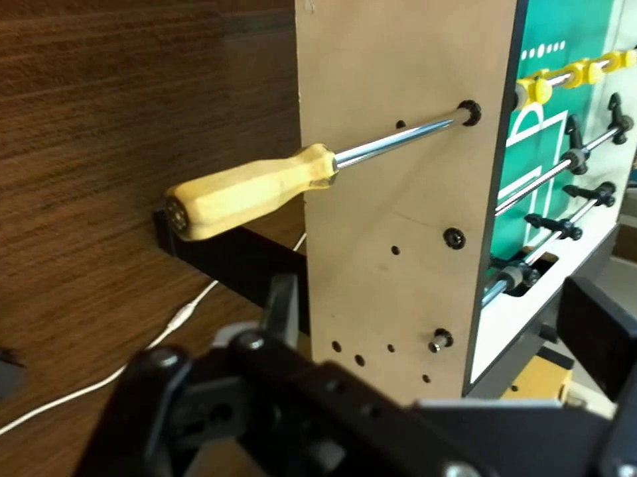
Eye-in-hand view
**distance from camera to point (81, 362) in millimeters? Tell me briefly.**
Along the camera's viewing axis, point (81, 362) is 1238 mm out.

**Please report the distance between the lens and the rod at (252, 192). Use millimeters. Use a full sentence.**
The distance between the camera and the rod at (252, 192) comes out to 310 mm.

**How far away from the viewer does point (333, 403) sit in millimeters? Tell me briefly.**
In camera coordinates, point (333, 403) has a depth of 87 mm.

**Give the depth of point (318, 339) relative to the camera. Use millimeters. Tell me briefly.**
The depth of point (318, 339) is 871 mm.

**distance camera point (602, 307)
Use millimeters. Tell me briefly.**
The depth at point (602, 307) is 134 mm.

